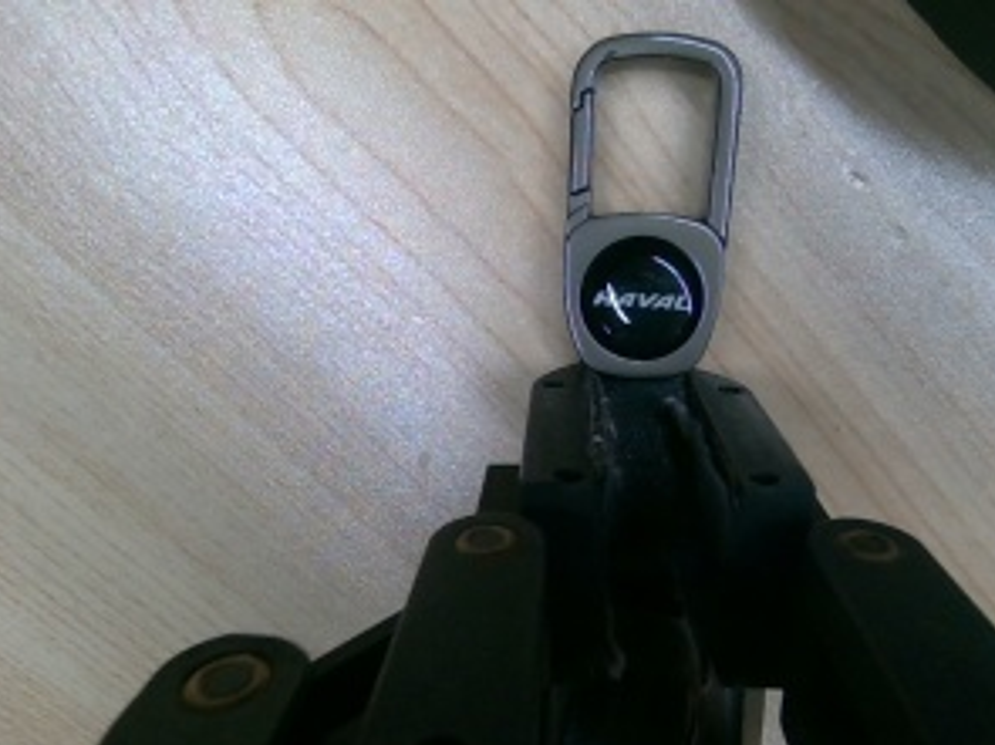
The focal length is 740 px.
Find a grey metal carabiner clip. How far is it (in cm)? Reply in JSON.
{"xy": [642, 271], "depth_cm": 8.2}
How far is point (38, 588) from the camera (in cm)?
11.6
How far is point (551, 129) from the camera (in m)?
0.098
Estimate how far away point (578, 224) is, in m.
0.094
